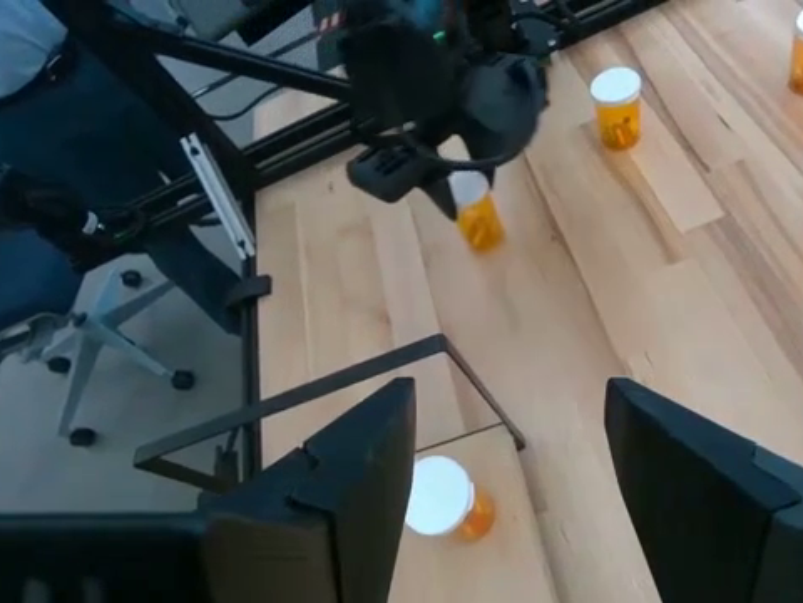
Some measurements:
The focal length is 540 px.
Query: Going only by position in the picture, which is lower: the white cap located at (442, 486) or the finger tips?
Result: The white cap located at (442, 486)
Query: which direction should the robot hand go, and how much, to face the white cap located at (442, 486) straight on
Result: Left by 2.4 centimetres, down by 15.5 centimetres
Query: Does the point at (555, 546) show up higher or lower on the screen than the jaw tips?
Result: Lower
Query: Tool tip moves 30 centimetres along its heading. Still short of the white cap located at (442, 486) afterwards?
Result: No
